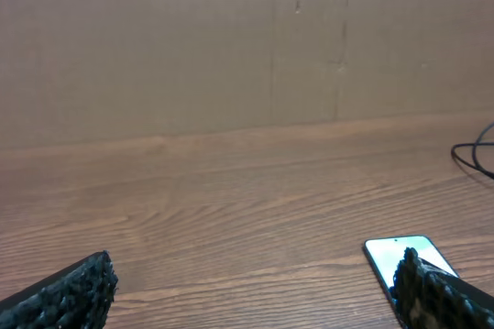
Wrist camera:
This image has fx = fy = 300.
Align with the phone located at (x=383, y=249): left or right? The phone located at (x=383, y=249)? right.
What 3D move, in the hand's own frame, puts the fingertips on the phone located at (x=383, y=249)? Move the gripper 132mm right, 149mm down and 175mm forward.
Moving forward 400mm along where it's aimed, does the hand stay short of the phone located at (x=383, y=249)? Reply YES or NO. NO
